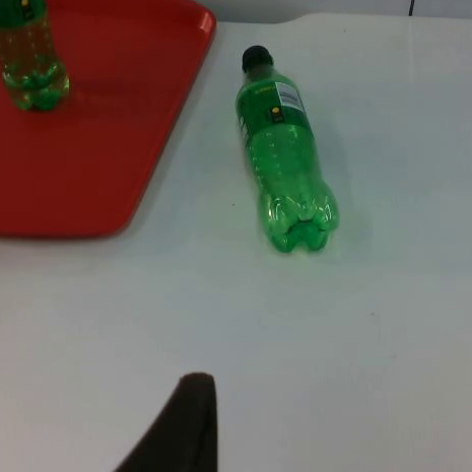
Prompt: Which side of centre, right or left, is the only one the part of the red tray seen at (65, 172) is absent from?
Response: Right.

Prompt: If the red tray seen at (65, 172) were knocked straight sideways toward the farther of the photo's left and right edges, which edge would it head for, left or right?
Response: Right.

